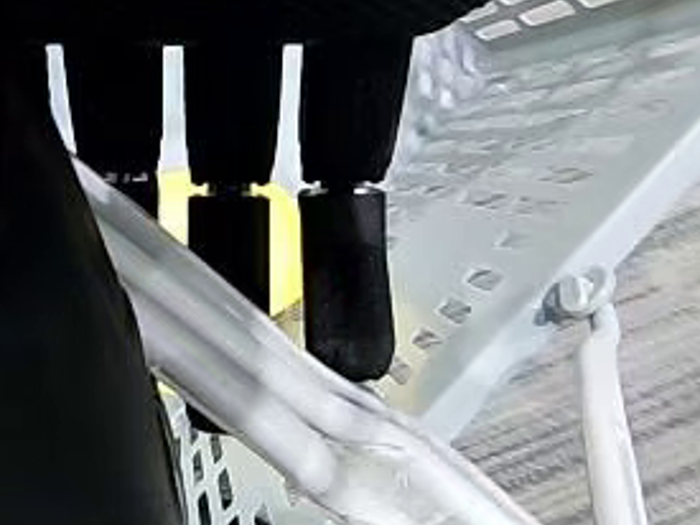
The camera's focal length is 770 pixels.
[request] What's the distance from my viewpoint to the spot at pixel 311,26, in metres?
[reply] That's 0.081 m.
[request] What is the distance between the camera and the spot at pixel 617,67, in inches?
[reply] Roughly 13.9 in from the viewpoint.
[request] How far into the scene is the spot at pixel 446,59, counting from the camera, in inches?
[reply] 17.8 in, roughly.
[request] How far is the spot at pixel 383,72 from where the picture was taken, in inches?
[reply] Approximately 4.7 in.
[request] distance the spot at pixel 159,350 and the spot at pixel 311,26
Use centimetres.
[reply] Roughly 4.5 cm in a straight line.
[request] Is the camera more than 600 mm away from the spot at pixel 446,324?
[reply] no
